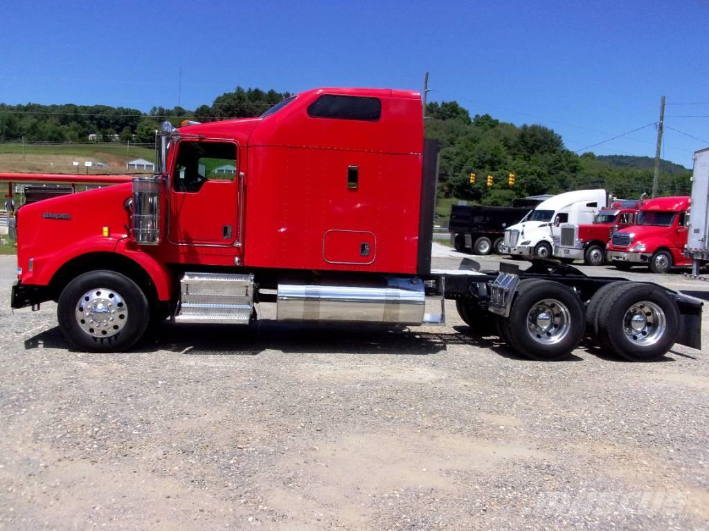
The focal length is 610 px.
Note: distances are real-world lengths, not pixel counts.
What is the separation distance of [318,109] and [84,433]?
4.33 m

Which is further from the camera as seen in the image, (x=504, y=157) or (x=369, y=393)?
(x=504, y=157)

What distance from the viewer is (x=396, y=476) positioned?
13.9 feet

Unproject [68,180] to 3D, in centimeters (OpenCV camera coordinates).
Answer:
(-373, -111, 797)

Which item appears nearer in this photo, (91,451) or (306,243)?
(91,451)

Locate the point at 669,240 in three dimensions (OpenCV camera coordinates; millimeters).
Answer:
(11685, -936, 22609)

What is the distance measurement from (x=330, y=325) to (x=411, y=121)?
11.3 feet

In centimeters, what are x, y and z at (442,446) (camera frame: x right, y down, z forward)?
(69, 142, 478)

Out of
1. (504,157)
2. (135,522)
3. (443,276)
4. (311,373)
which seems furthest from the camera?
(504,157)

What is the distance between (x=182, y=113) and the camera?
17891 mm

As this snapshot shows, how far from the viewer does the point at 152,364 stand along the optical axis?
6.77 meters

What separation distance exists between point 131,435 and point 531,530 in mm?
3008

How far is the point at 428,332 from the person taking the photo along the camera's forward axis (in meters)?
9.20

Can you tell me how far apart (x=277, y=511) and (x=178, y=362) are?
3.57m

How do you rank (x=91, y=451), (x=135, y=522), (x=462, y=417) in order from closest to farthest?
(x=135, y=522) < (x=91, y=451) < (x=462, y=417)

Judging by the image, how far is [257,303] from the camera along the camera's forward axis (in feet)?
25.5

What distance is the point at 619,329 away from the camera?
7.63m

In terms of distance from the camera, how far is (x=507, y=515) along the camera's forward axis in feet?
12.3

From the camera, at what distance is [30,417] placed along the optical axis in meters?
4.99

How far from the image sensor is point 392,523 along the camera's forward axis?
3604mm

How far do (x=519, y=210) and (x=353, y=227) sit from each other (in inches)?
953

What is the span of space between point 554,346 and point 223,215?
14.4 ft

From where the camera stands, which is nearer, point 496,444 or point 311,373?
point 496,444
